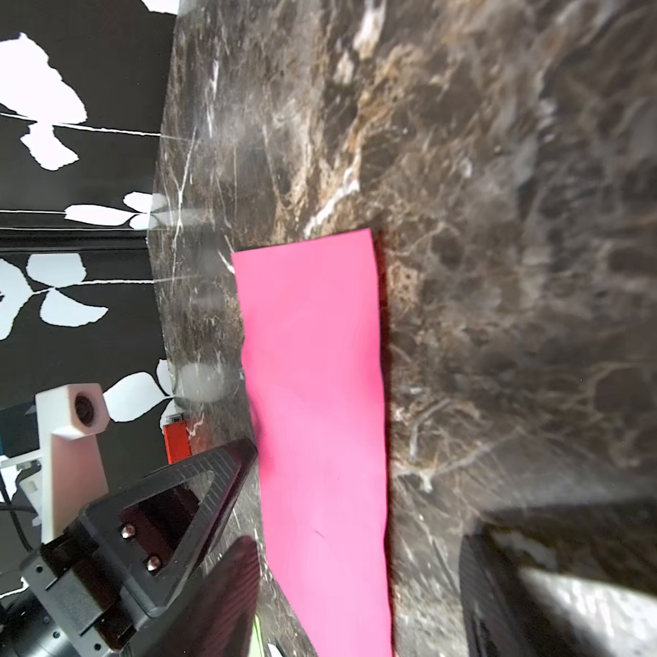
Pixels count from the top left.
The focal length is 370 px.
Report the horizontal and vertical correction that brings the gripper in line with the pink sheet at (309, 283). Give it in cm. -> 2.1 centimeters left, then 3.8 centimeters up
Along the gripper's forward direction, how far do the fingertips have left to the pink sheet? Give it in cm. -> ~8.2 centimeters
